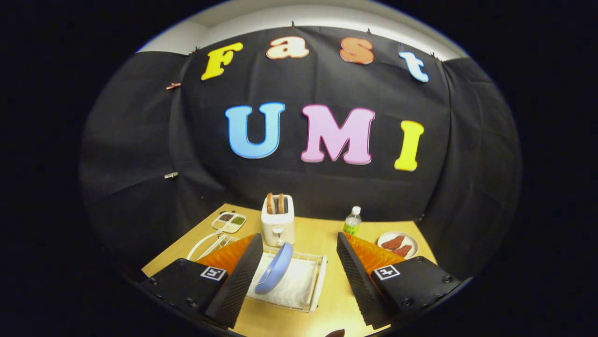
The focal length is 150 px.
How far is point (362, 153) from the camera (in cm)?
69.5
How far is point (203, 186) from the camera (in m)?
0.822
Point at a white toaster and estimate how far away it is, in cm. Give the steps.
Location: (278, 223)
Endpoints: (261, 220), (294, 219)
Span in the image = √((294 − 261)² + (220 − 219)²) = 33 px
Actual span ≈ 11.4 cm
Depth = focal length × actual span ÷ span in the image = 150 × 11.4 ÷ 33 = 51.8 cm
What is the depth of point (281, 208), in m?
0.554
